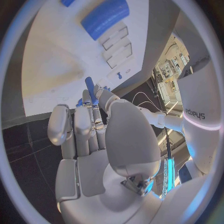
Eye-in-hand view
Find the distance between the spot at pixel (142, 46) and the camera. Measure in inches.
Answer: Approximately 5.5 inches
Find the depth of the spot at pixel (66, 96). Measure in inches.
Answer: Approximately 7.1 inches
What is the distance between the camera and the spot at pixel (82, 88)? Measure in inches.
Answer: Approximately 7.8 inches
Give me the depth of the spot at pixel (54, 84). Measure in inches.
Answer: Approximately 4.3 inches
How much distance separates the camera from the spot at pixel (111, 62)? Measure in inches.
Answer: Approximately 5.4 inches
